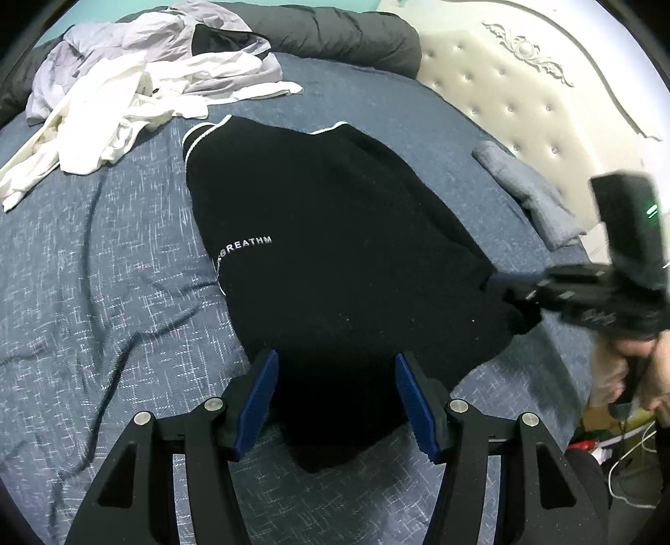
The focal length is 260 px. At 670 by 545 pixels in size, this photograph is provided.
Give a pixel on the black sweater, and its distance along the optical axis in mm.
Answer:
(336, 268), 165 mm

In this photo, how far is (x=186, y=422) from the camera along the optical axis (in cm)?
6.1

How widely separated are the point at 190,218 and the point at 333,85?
0.507m

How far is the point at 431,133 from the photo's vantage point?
0.479 m

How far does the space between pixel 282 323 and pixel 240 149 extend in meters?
0.153

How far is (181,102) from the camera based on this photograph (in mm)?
237

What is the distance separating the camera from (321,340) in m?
0.135

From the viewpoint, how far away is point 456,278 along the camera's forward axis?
200 mm

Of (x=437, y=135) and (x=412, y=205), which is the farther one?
(x=437, y=135)

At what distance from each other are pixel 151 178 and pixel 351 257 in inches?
8.09

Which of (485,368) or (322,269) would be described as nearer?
(322,269)

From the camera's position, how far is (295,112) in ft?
1.080

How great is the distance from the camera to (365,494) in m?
0.127

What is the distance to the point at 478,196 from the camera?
38.4cm

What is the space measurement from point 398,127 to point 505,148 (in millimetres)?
453

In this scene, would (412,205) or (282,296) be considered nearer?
(282,296)

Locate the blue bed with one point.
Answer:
[104, 272]

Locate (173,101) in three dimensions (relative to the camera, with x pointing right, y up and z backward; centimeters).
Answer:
(-22.2, 25.3, -23.1)

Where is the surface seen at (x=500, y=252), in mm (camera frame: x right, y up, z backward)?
(231, 50, -317)
